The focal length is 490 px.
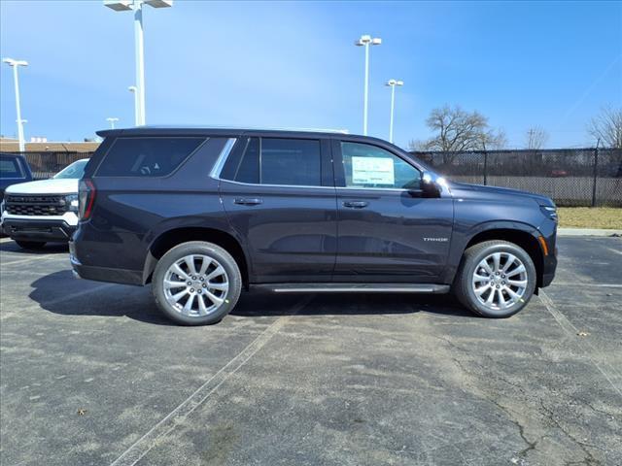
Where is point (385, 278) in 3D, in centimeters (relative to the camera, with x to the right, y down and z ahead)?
(74, 45, 490)

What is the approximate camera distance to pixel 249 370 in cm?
373

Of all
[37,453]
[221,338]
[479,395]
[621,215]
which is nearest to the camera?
[37,453]

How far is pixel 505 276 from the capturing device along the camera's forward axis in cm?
497

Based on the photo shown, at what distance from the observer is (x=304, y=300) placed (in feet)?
18.9

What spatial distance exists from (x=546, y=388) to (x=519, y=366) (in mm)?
391

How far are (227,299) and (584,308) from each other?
3.90m

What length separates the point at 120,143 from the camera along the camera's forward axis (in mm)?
4816

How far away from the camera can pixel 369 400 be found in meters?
3.23

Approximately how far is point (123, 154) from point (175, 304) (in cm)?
154

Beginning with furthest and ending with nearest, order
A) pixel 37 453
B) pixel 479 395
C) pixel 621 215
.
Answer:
pixel 621 215, pixel 479 395, pixel 37 453

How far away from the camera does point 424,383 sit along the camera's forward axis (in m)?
3.48

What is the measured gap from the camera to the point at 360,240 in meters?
4.78

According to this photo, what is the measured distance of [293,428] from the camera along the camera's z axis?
2.89m

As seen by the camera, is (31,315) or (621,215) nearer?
(31,315)

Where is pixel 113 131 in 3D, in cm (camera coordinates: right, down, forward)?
(-196, -101, 487)

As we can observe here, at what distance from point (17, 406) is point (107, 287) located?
3310 mm

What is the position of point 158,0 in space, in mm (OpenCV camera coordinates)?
(-3852, -5894, 12453)

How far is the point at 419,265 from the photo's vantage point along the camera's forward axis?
4.88 meters

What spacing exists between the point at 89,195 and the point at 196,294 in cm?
140

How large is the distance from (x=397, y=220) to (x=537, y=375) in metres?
1.83

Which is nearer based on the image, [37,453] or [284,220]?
[37,453]

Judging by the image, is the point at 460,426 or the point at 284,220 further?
the point at 284,220
